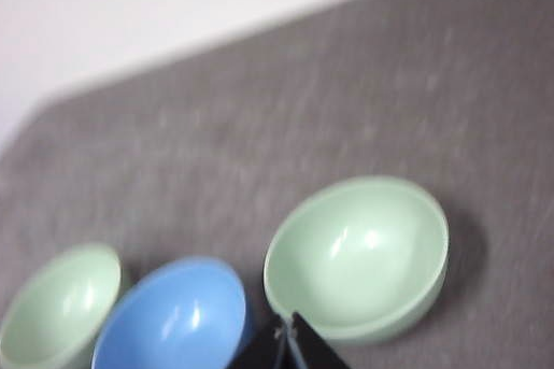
Distance from the claw tips to the blue bowl at pixel <179, 326> is estimated at 12.6 in.
The gripper's remaining advance to be level with the green bowl at pixel <358, 255> is 9.9 in.
The side offset from the fingertips to the green bowl at pixel <358, 255> works out to 2.4 in right.
